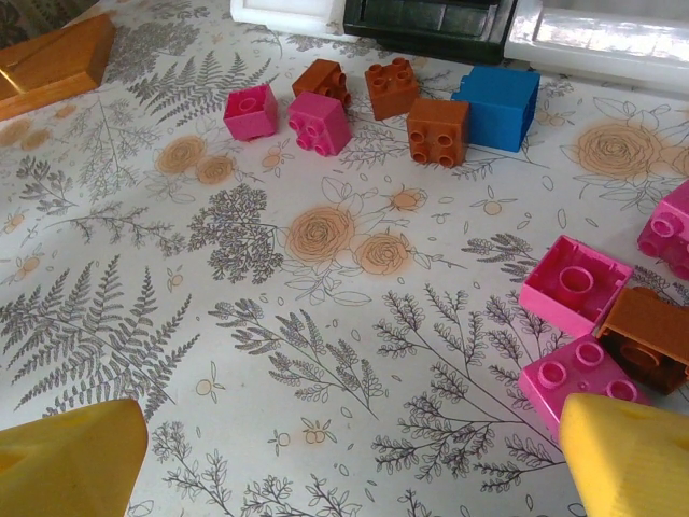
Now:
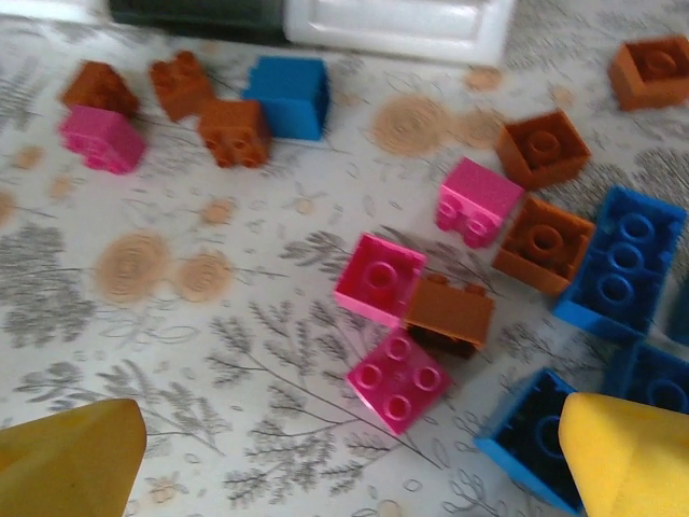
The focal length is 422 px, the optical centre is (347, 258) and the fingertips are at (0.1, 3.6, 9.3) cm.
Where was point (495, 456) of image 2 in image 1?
out of view
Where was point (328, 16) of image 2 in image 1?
[550, 36]
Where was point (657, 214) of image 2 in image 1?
out of view
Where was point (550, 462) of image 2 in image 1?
out of view
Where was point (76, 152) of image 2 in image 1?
[296, 129]
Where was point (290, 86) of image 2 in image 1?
[502, 94]
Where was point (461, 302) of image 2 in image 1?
[674, 317]
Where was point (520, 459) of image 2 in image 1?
out of view
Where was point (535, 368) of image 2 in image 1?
out of view
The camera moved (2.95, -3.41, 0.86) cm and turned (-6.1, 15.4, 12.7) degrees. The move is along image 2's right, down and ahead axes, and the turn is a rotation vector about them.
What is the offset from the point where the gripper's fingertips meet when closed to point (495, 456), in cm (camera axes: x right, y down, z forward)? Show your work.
Match in image 1: out of view, so can't triangulate
Depth by eye ≈ 15.1 cm
Right of the camera ≈ 5.4 cm
Down from the camera ≈ 7.2 cm
From the fingertips = (right, down, depth) - fingertips = (5.4, 7.2, 15.1) - (0.1, 3.6, 9.3) = (5.3, 3.6, 5.8) cm
Is that point where the fingertips would close? no
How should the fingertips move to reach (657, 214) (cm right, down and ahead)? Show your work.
Match in image 1: out of view, so can't triangulate
Depth by eye ≈ 18.4 cm
Right of the camera ≈ 13.7 cm
Down from the camera ≈ -1.9 cm
From the fingertips = (right, down, depth) - fingertips = (13.7, -1.9, 18.4) - (0.1, 3.6, 9.3) = (13.6, -5.5, 9.1) cm
Is that point where the fingertips would close? no
